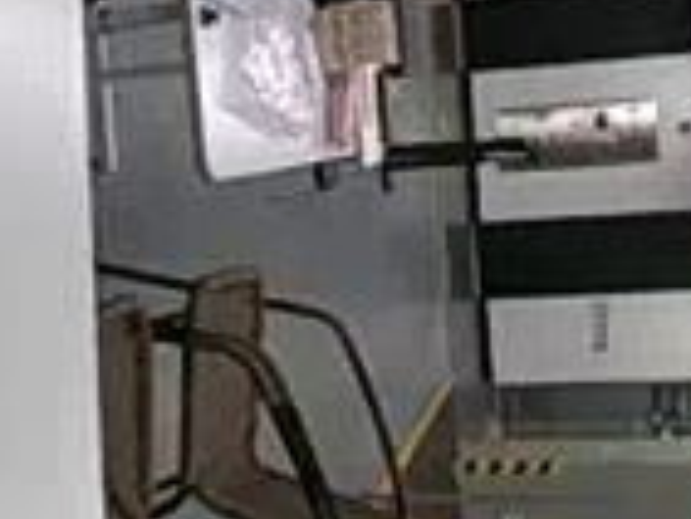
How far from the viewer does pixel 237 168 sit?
130.0 cm

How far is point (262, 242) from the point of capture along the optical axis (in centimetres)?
403.3

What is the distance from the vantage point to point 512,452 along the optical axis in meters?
8.159

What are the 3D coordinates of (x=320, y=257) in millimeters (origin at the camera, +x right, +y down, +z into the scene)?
(-114, -24, 4863)

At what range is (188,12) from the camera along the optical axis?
117.6cm

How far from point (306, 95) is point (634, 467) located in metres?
6.904

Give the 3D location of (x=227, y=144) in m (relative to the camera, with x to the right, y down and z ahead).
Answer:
(-0.141, -0.140, 1.265)

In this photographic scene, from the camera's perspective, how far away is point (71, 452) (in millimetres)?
641

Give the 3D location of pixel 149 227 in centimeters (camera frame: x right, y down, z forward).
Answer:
(-55.1, -9.6, 299.0)

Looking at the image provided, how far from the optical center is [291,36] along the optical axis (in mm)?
1449

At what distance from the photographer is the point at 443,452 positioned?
7.923m

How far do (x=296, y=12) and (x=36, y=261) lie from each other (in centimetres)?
93.3

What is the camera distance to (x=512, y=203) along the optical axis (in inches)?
409.07

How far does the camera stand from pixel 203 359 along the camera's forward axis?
1936 millimetres

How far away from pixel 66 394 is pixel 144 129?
240.0 cm
